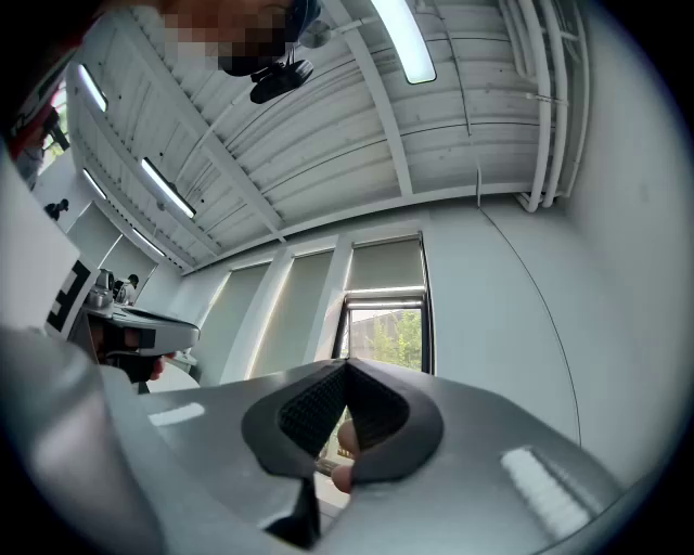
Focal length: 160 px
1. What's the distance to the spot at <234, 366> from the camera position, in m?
1.341 meters.
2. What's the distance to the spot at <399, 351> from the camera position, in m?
1.304 meters.
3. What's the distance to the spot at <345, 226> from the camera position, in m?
1.797 meters.
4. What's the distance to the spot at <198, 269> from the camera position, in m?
3.809 meters.
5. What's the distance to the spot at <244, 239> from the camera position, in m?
2.554 meters.
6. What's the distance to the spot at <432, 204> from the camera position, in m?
1.474 meters.
